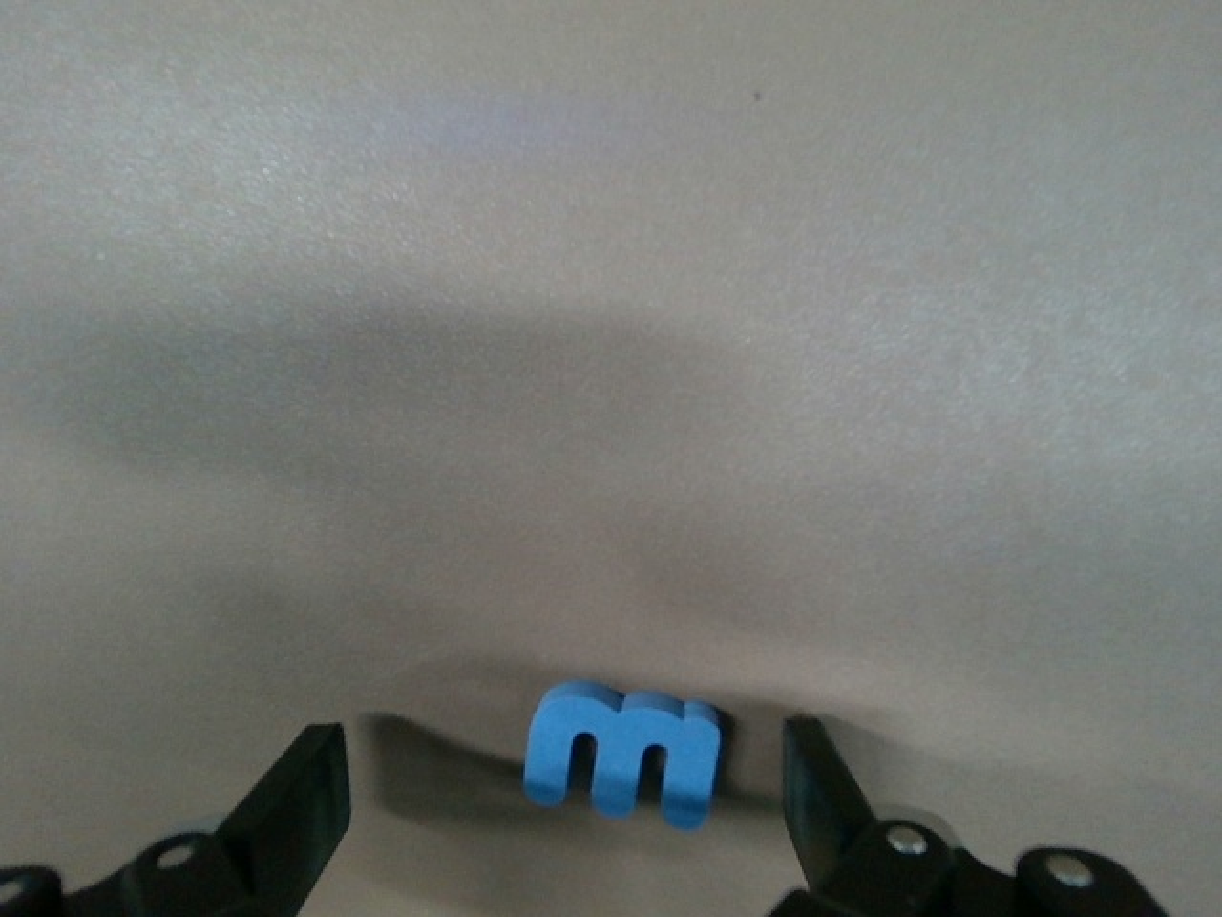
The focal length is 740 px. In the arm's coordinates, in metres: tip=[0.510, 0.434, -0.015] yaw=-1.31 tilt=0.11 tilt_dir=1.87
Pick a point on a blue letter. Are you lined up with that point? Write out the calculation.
Blue letter: pixel (631, 725)
Going straight down, the gripper lands at: (566, 730)
Gap right in the image ≈ 0.017 m
Gap up in the image ≈ 0.012 m
Image right, in the arm's axes = (cos(yaw), sin(yaw)) = (cos(-1.31), sin(-1.31)) = (0.258, -0.966)
Image up, in the arm's axes = (-sin(yaw), cos(yaw)) = (0.966, 0.258)
Move = gap right · image right + gap up · image up = 0.017 · (0.258, -0.966) + 0.012 · (0.966, 0.258) = (0.016, -0.013) m
Goal = tip + move = (0.510, 0.434) + (0.016, -0.013) = (0.526, 0.421) m
Length of the move = √(0.016² + (-0.013)²) = 0.021 m
Lined up (within 0.02 m)? 0.021 ≥ 0.02, so no
